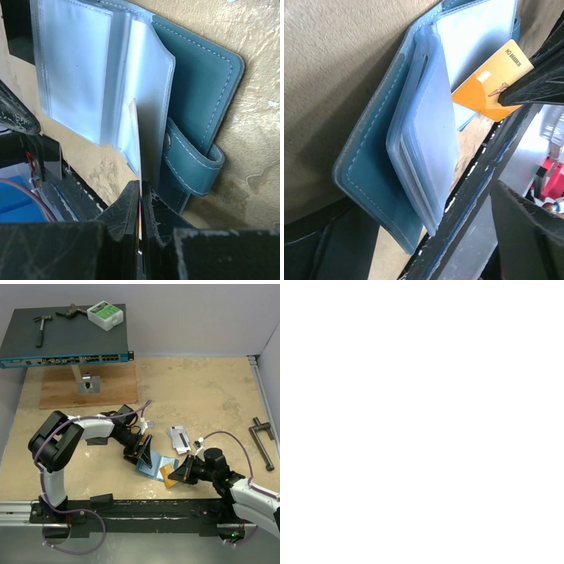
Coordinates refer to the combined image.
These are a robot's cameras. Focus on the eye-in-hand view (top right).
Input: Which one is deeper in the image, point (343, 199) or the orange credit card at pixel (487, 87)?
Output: orange credit card at pixel (487, 87)
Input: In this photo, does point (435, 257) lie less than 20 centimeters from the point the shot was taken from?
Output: nope
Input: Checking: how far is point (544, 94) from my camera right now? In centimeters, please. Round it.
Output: 19
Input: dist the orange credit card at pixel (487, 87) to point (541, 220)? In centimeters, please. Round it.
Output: 12
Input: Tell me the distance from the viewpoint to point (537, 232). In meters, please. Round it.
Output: 0.07
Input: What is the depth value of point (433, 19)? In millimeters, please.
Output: 123
